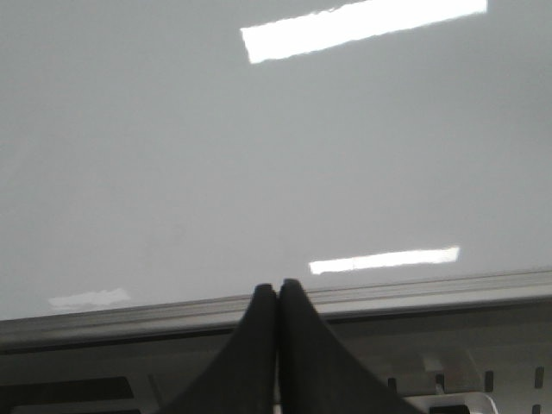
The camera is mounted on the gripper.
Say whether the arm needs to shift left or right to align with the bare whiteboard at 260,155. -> Left.
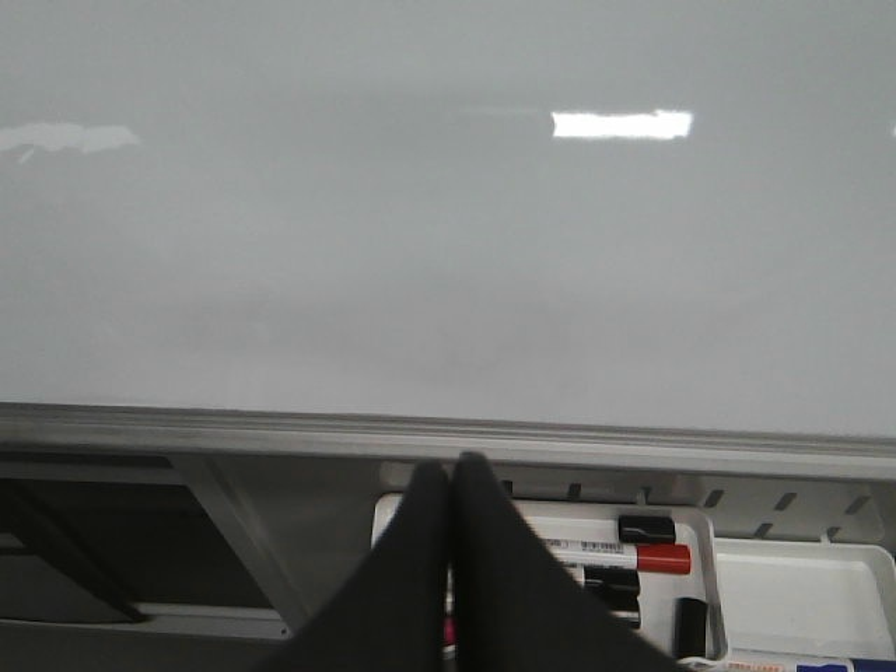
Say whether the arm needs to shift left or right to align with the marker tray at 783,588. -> Right.
